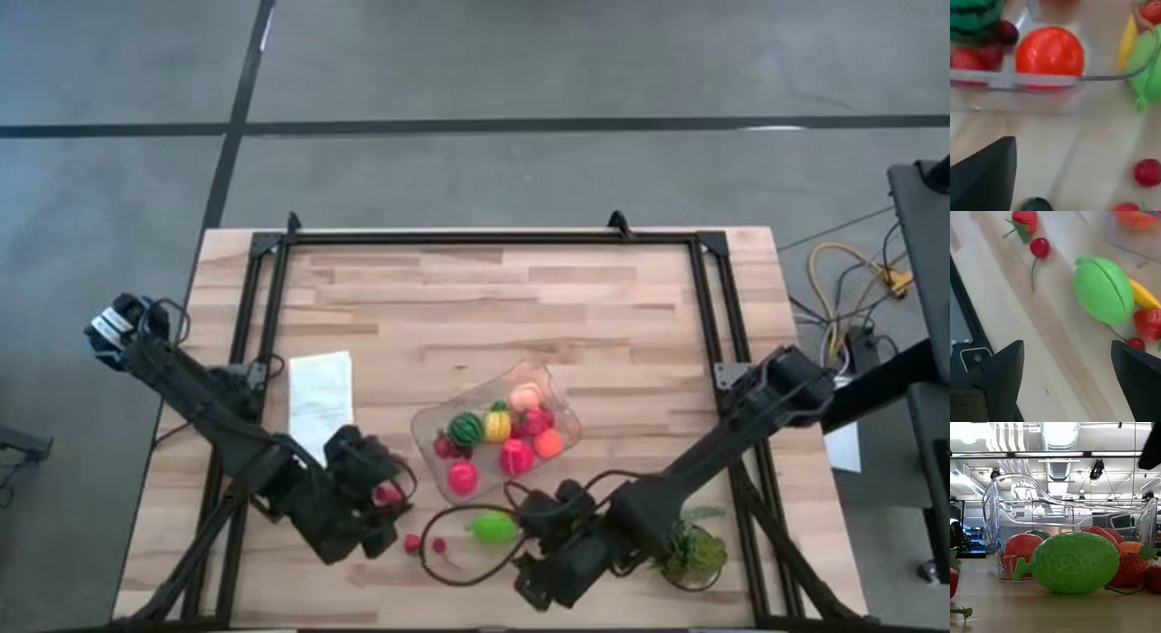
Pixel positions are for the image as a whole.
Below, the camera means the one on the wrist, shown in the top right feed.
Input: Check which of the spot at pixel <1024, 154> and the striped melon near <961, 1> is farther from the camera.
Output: the spot at pixel <1024, 154>
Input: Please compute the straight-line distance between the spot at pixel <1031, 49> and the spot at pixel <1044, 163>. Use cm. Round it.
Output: 9 centimetres
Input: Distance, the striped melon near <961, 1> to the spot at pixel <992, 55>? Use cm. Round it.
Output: 5 centimetres
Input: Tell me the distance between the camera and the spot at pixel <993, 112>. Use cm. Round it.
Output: 26 centimetres
